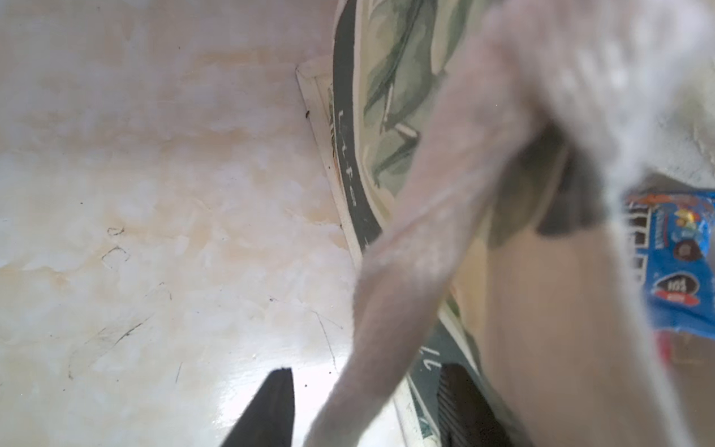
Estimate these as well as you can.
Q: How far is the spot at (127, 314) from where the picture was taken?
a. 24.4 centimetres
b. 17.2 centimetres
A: a
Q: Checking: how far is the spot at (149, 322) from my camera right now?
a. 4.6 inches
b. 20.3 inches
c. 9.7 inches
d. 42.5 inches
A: c
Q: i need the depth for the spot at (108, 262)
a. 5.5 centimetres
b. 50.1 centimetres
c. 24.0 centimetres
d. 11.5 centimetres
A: c
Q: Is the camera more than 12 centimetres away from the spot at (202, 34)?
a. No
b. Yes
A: b
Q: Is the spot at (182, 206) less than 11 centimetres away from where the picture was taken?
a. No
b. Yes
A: a
